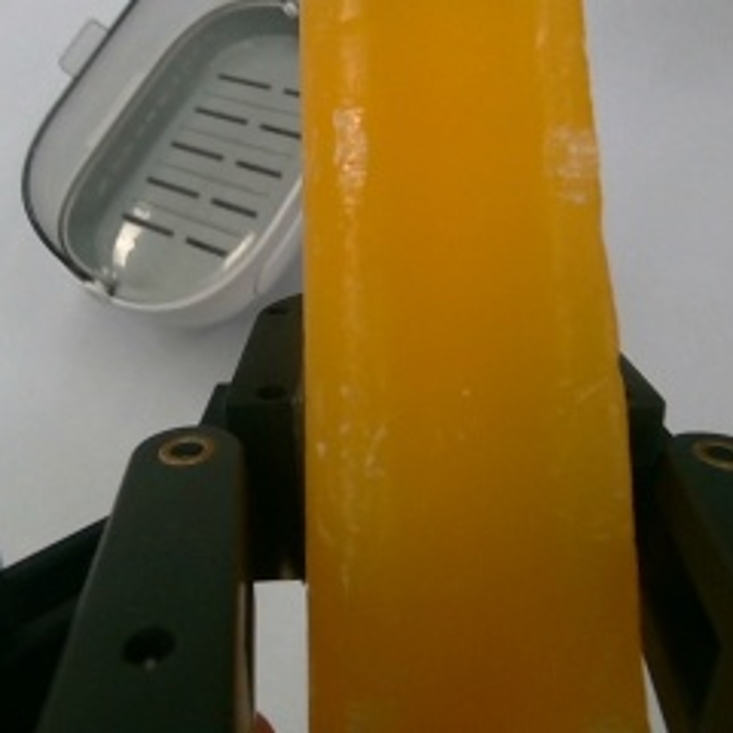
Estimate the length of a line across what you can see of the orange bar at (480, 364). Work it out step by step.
Actual size ≈ 3.5 cm
Edge pixels: (307, 370), (616, 360)
Apparent size = √((616 - 307)² + (370 - 360)²) = 309 px
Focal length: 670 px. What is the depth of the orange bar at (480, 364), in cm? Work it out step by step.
Depth = focal length · actual size / apparent size = 670 · 3.5 / 309 = 7.6 cm
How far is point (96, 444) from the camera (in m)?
0.243
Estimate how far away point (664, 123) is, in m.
0.271
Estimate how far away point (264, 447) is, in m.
0.083
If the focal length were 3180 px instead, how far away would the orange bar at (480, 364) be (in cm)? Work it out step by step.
Depth = focal length · actual size / apparent size = 3180 · 3.5 / 309 = 36.0 cm
